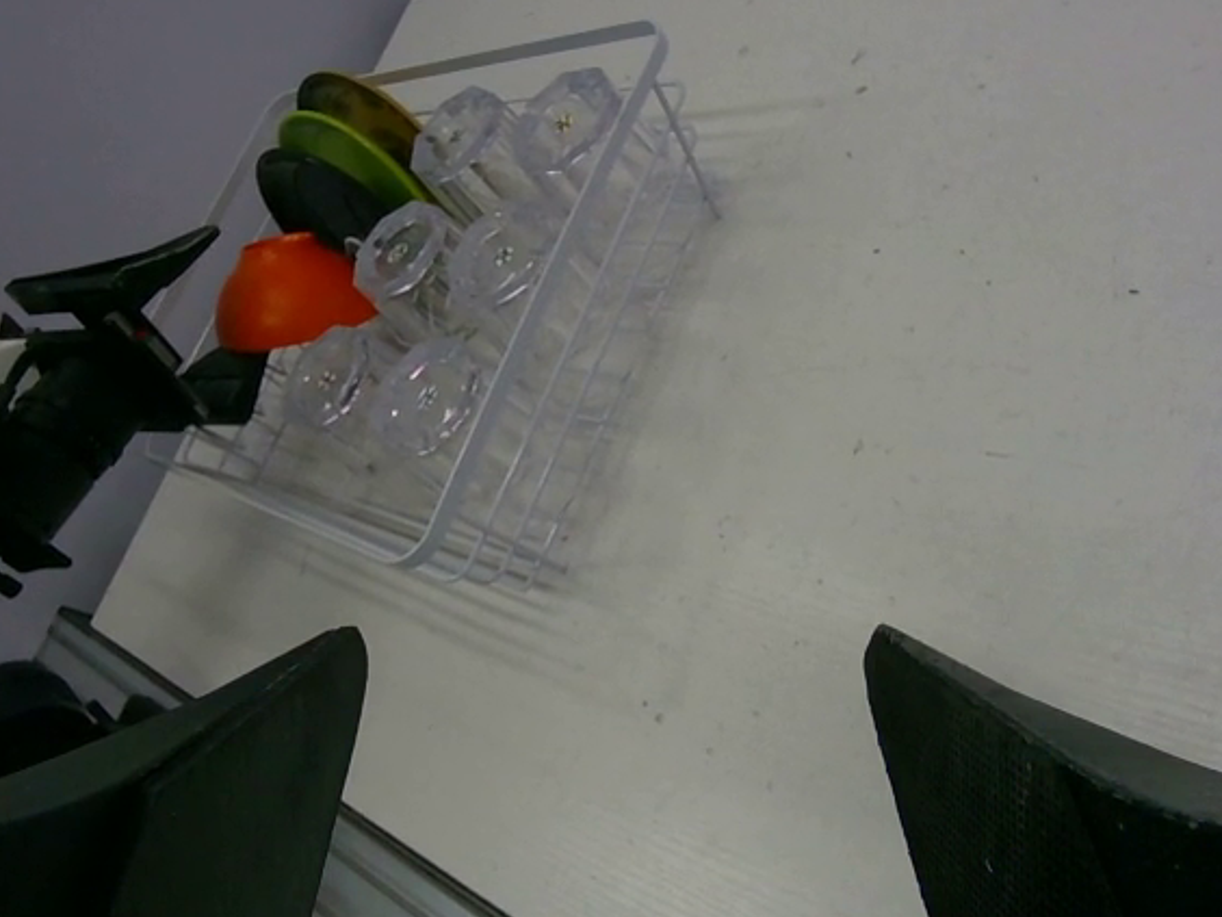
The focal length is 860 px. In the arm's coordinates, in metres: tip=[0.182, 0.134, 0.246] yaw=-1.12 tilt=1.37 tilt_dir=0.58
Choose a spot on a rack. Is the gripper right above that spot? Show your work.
Rack: at (492, 523)
Going straight down, the gripper lands at: (950, 789)
Offset right in the image ≈ -0.240 m
Offset up in the image ≈ 0.174 m
Image right, in the arm's axes = (cos(yaw), sin(yaw)) = (cos(-1.12), sin(-1.12)) = (0.436, -0.900)
Image up, in the arm's axes = (-sin(yaw), cos(yaw)) = (0.900, 0.436)
Move = offset right × image right + offset up × image up = -0.240 × (0.436, -0.900) + 0.174 × (0.900, 0.436) = (0.052, 0.292) m
Target = tip + move = (0.182, 0.134) + (0.052, 0.292) = (0.234, 0.426) m
Distance to move = √(0.052² + 0.292²) = 0.297 m
Lined up (within 0.02 m)? 0.297 ≥ 0.02, so no
